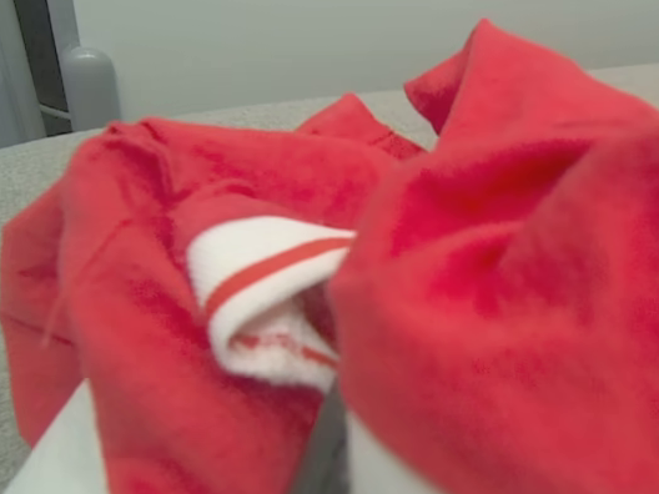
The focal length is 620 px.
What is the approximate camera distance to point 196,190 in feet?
0.371

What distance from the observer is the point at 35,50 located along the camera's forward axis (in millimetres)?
516

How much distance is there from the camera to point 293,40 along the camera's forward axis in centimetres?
59.3

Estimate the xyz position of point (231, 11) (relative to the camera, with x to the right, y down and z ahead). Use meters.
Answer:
(-0.084, -0.204, 0.552)

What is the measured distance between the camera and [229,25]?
0.559 metres

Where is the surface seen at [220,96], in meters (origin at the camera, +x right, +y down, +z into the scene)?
(-0.102, -0.143, 0.606)

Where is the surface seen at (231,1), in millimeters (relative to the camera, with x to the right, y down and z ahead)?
(-83, -210, 545)

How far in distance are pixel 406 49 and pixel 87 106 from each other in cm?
31.2

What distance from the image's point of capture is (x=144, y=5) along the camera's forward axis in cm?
52.2

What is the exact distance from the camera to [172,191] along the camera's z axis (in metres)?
0.114

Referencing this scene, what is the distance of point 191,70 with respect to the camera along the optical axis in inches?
22.79

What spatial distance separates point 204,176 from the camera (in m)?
0.115

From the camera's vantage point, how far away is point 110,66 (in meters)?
0.541

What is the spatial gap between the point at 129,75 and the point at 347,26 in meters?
0.204

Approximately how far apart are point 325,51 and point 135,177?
0.532 metres
